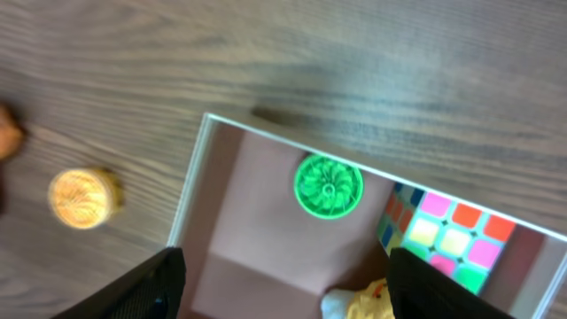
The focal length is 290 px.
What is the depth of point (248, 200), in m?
0.246
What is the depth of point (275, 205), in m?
0.244
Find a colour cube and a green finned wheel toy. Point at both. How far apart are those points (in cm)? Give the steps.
Colour cube: pixel (455, 235), depth ≈ 17.3 cm
Green finned wheel toy: pixel (328, 182), depth ≈ 21.4 cm
Gap across the image ≈ 7.7 cm
Depth gap = 21.4 - 17.3 = 4.1 cm
Straight-line distance = √(gap across the image² + depth gap²) = √(7.7² + 4.1²) = 8.7 cm
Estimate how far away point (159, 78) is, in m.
0.244
